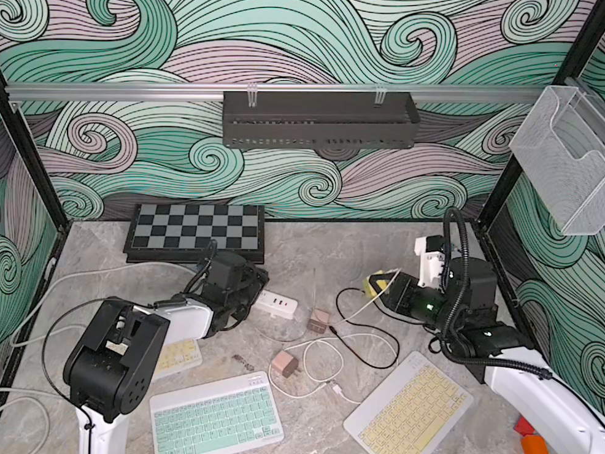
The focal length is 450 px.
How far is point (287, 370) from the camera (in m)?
0.937
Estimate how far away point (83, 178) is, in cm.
117.6
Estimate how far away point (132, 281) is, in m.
1.114
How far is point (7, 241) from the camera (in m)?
1.024
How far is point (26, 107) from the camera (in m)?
1.017
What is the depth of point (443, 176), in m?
1.183
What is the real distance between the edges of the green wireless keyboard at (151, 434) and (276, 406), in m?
0.249
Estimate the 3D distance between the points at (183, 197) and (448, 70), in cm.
71.7
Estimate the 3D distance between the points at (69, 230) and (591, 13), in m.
1.275
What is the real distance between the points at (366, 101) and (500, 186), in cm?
46.9
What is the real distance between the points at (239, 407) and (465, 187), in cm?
83.9
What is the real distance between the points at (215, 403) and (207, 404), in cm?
1.6
